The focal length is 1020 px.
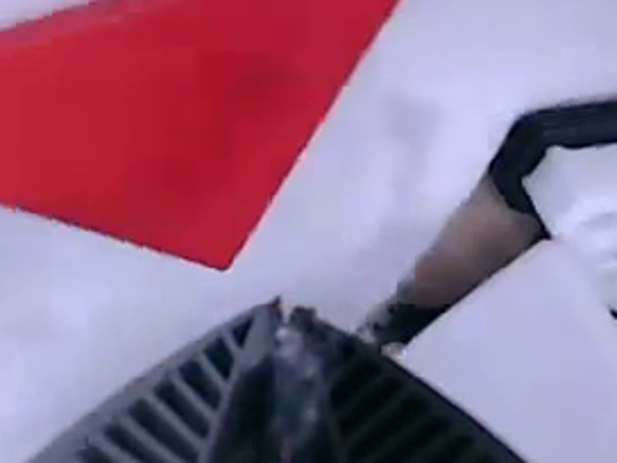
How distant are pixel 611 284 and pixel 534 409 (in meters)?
0.032

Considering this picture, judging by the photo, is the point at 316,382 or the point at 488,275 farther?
the point at 488,275

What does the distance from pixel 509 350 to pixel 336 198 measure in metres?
0.040

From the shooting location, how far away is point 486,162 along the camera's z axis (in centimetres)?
18.3

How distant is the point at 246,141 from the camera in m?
0.164

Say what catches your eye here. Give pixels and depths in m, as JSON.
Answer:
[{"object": "red triangle", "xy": [150, 80], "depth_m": 0.152}]

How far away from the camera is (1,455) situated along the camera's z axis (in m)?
0.207

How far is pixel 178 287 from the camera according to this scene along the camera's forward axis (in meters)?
0.187

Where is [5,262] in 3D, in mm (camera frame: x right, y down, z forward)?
(-50, 5, 174)

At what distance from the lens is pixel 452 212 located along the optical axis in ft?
0.624

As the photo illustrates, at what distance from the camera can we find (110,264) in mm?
179

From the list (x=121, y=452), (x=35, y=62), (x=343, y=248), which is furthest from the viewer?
(x=343, y=248)

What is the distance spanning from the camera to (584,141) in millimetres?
181

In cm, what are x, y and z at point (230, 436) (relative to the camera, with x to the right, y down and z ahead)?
(-0.8, 2.1, 10.8)

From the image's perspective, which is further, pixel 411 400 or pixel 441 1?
pixel 441 1

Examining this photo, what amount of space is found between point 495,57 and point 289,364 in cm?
7.3

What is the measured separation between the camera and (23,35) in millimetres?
144
